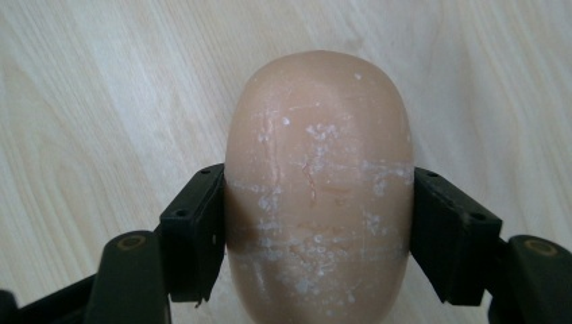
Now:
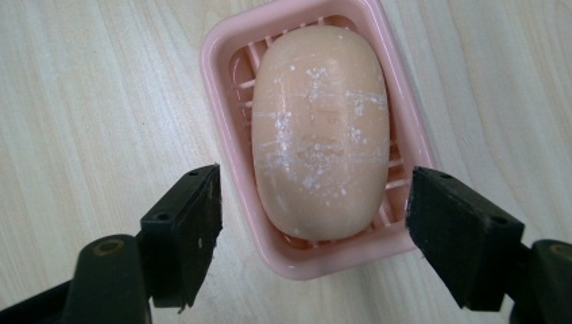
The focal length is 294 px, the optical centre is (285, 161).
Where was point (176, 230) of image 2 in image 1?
on the gripper
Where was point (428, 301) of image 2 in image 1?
out of view
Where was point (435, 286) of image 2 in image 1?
out of view
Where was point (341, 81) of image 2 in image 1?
moved
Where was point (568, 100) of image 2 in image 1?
out of view
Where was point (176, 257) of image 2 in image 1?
on the gripper
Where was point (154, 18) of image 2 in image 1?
out of view
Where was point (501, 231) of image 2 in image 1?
on the gripper
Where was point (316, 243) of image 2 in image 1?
out of view
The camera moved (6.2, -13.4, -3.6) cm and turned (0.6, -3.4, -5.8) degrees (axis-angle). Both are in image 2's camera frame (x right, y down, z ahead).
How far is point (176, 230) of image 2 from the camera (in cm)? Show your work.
In image 1: it moves with the camera, so can't triangulate
Depth ≈ 6.5 cm
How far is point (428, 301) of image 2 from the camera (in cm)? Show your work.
In image 1: out of view, so can't triangulate
Depth ≈ 15.5 cm
